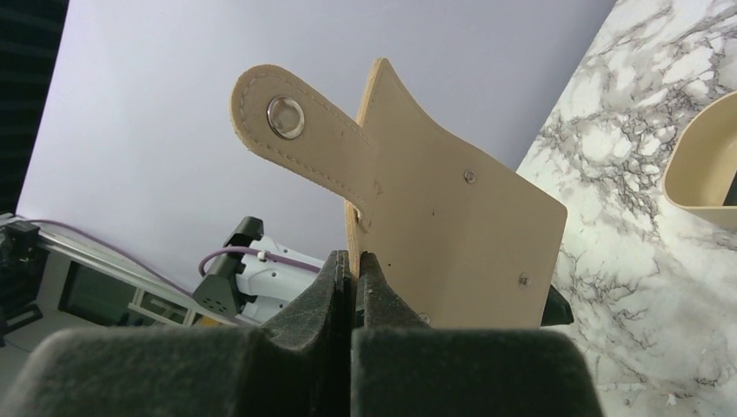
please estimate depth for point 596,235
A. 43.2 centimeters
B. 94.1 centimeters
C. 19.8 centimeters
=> A
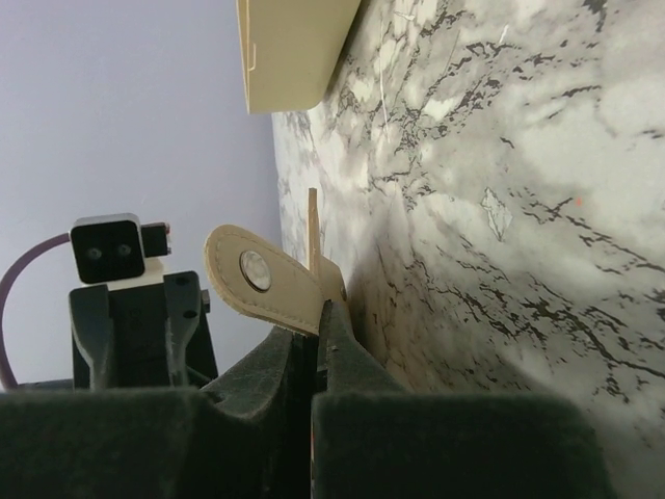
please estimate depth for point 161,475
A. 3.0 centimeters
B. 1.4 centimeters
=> A
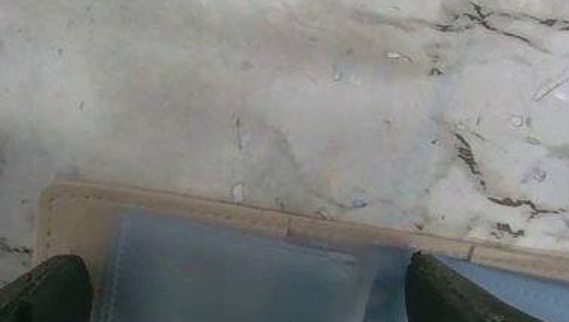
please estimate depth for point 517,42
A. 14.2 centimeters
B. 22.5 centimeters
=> A
